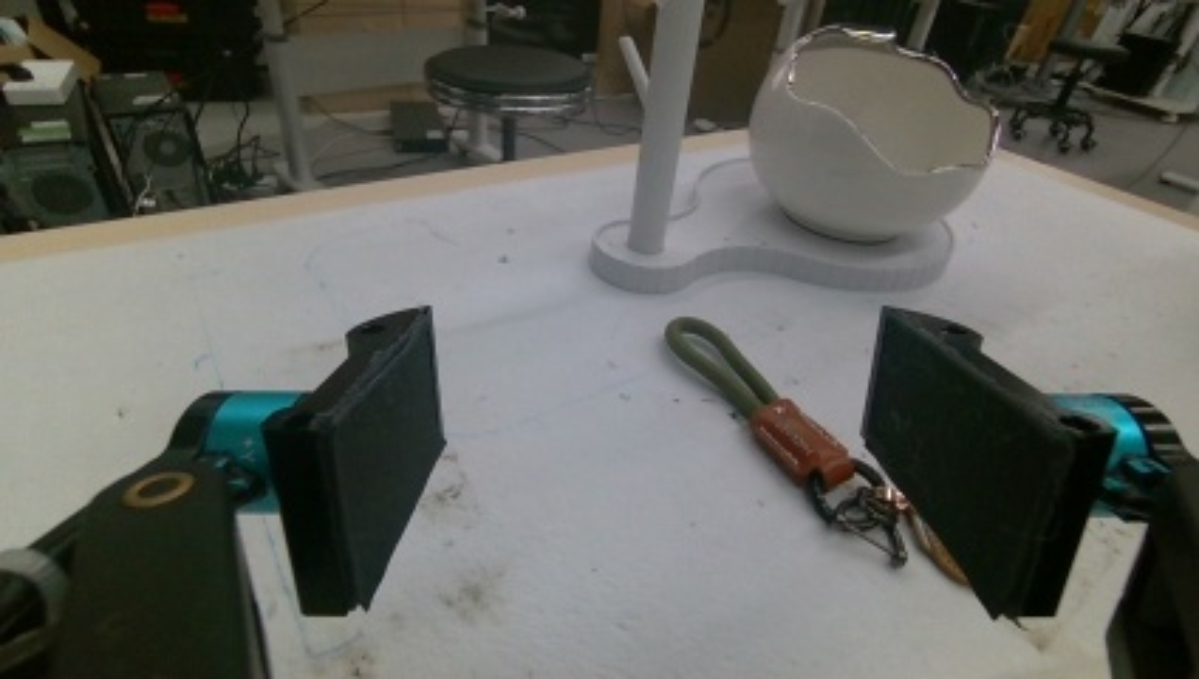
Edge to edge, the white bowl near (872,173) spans 12.6cm.
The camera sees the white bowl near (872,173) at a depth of 31.6cm.
